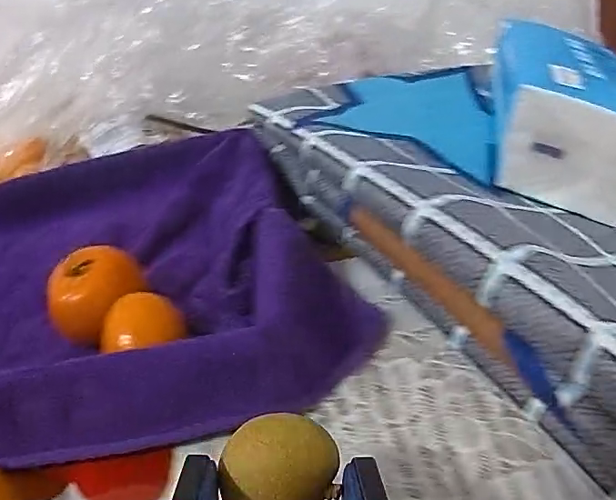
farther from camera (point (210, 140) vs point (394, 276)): point (210, 140)
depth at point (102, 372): 17.0 centimeters
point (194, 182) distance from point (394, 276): 14.2 centimeters
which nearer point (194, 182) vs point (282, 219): point (282, 219)
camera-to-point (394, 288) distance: 23.9 centimeters
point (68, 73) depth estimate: 43.0 centimeters
